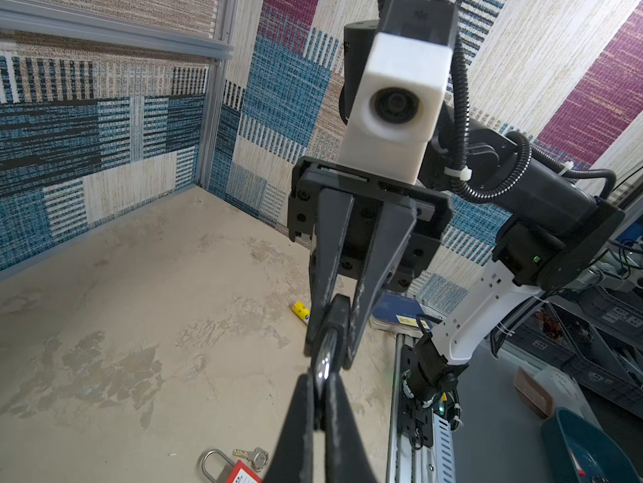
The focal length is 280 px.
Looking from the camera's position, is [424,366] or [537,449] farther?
[537,449]

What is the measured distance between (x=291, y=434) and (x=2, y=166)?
2.058 feet

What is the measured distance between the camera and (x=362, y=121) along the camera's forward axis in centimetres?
13.0

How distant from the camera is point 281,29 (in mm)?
657

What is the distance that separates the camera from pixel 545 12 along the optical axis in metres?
0.506

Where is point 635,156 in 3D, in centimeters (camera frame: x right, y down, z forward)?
(64.9, -16.4, 56.5)

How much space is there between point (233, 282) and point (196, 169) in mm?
434

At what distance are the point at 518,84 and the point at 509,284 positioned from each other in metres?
0.421

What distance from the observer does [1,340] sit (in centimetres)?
40.2

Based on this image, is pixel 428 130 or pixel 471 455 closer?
pixel 428 130

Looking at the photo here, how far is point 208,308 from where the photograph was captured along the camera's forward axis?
568 mm

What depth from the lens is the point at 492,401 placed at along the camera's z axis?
2.198 ft

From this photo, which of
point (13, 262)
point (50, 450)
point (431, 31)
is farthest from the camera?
point (13, 262)

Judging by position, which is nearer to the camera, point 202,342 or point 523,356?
point 202,342

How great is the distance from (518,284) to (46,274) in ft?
2.548

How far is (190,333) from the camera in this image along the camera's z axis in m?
0.516

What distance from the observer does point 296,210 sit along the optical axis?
193 mm

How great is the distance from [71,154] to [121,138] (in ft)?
0.346

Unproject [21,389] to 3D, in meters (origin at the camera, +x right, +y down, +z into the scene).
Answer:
(-0.398, 0.184, 0.374)

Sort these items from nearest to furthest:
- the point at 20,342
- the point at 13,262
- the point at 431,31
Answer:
the point at 431,31
the point at 20,342
the point at 13,262

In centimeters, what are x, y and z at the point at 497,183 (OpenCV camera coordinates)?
(16.8, -5.2, 26.2)

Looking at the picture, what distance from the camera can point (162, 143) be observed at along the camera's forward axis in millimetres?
710

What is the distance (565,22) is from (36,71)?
35.58 inches
